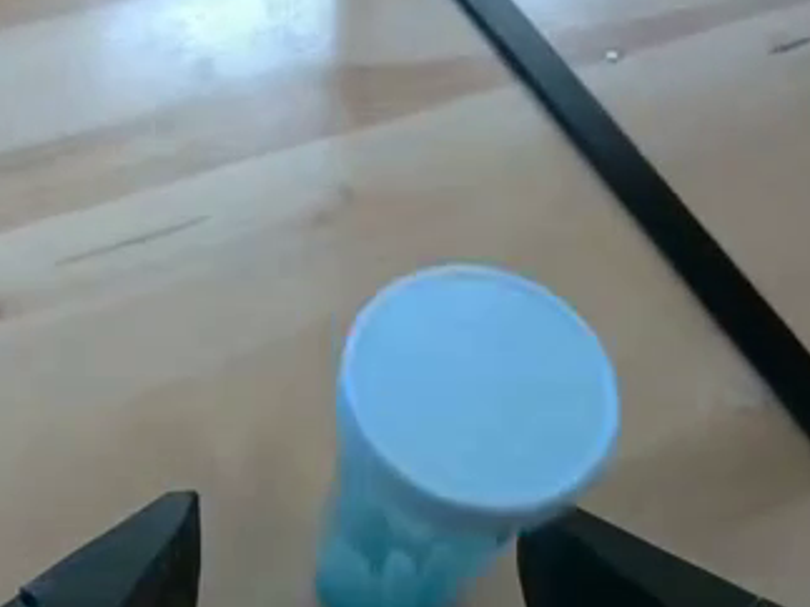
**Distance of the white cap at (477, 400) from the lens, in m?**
About 0.076 m from the camera.

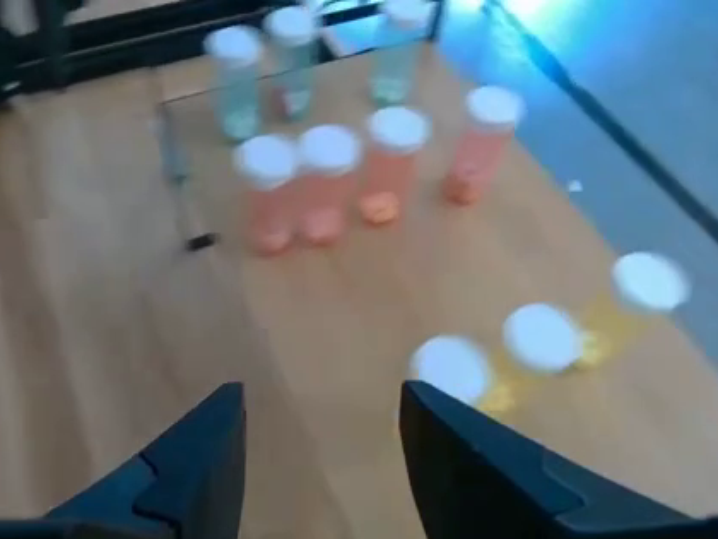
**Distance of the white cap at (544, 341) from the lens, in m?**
About 0.199 m from the camera.

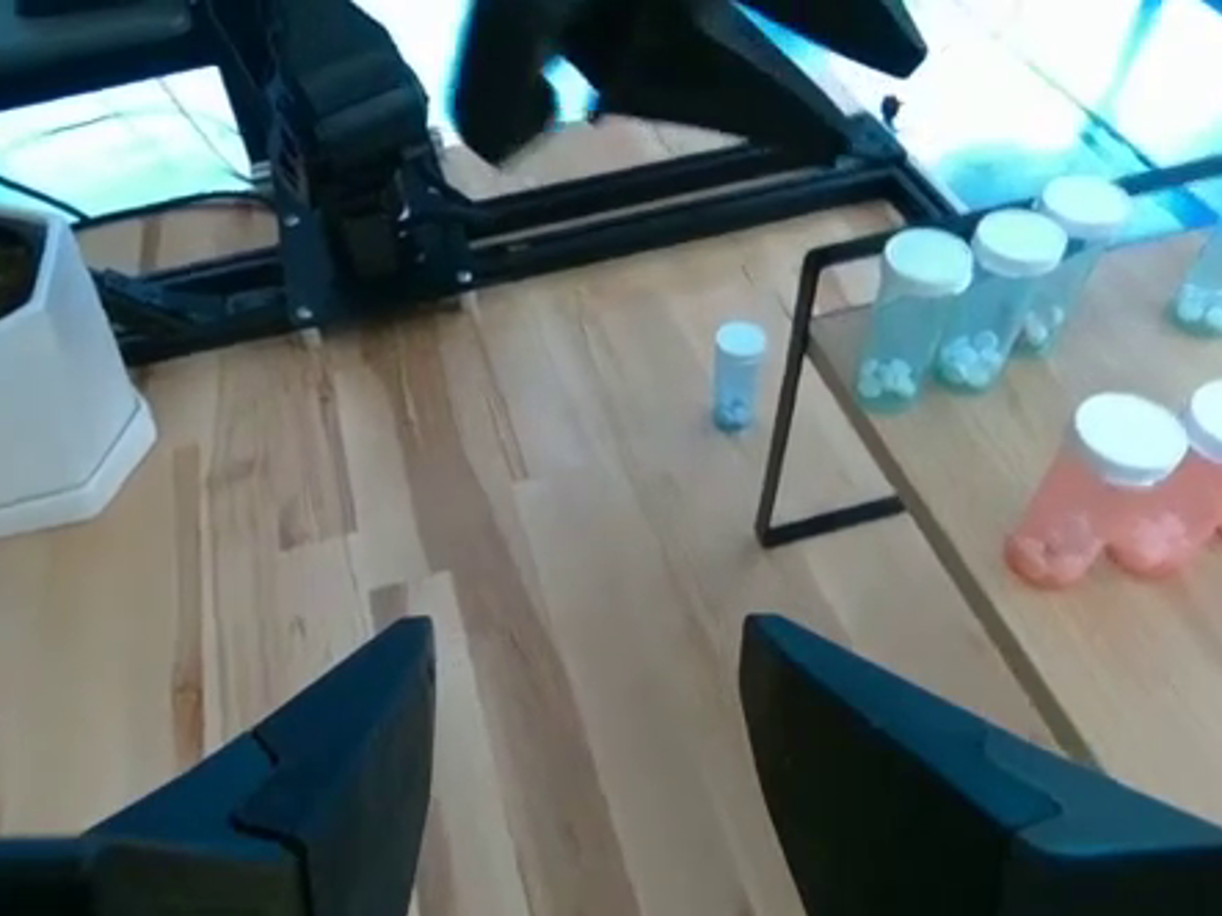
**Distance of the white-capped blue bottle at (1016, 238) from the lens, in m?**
About 0.282 m from the camera.

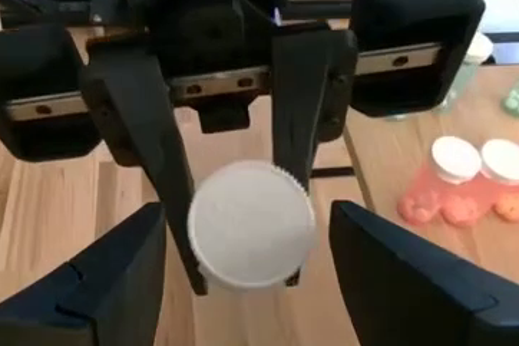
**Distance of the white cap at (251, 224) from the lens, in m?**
About 0.097 m from the camera.

